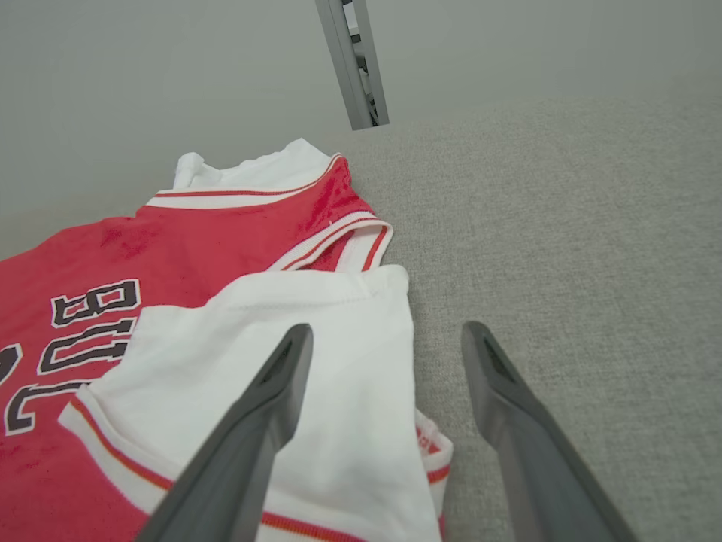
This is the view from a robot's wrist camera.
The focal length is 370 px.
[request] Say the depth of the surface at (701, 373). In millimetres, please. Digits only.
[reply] 115
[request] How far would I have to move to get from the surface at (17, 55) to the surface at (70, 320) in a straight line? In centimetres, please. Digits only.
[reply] 67.0
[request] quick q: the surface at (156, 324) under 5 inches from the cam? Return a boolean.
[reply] false
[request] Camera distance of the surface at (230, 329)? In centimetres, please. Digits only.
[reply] 16.7
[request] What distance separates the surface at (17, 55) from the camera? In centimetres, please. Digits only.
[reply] 62.2
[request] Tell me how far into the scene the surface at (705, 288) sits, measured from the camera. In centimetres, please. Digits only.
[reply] 13.8
